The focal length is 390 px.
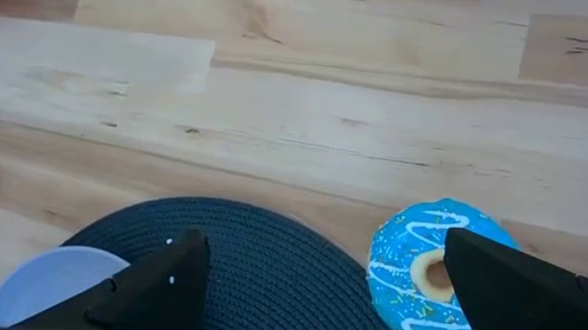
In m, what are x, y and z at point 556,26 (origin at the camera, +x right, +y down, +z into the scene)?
(0.161, -0.085, 0.239)

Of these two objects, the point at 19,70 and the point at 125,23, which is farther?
the point at 19,70

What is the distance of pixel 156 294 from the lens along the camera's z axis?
0.234 feet

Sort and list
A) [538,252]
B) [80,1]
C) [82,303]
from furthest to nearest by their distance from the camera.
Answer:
1. [80,1]
2. [538,252]
3. [82,303]

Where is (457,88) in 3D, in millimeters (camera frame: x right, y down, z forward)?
(105, -49, 248)

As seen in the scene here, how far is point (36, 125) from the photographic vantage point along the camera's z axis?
0.336 m

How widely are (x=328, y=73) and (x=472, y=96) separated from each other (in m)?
0.095

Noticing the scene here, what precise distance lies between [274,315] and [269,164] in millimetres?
102

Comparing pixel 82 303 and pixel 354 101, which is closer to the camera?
pixel 82 303

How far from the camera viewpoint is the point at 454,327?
0.198 metres

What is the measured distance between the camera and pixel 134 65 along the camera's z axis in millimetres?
318

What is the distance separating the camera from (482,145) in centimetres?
23.8

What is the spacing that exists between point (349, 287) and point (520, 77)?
6.62 inches

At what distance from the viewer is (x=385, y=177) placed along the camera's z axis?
0.822 ft

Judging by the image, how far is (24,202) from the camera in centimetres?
32.7

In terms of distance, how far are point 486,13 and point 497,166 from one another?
3.94 inches

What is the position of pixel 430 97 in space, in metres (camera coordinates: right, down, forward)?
(0.089, -0.043, 0.251)

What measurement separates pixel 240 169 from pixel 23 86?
0.232 metres

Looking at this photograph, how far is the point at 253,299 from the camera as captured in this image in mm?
256

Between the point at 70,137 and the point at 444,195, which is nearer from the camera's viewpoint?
the point at 444,195

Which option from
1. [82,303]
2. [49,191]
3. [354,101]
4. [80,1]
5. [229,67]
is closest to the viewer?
[82,303]

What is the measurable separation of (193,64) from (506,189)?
0.238 meters

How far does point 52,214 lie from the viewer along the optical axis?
31.7 cm
